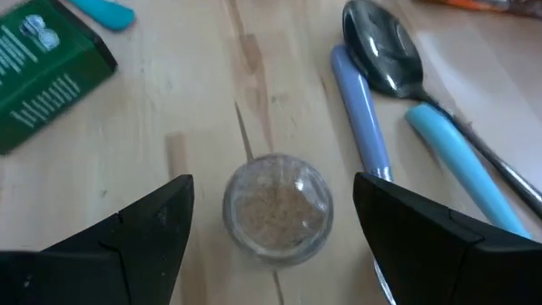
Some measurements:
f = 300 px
Gripper-frame vertical error to the teal-handled spoon located at 110,14? (Unit: cm) up by 6.6 centimetres
Would you say the teal-handled spoon located at 110,14 is left or right of the gripper? left
Would the jaws have to travel up or down in the wrist-cam image to be aimed directly at the small round spice jar? down
In the left-right direction, how far is the small round spice jar from the fingers? (Unit: cm) right by 0.6 centimetres
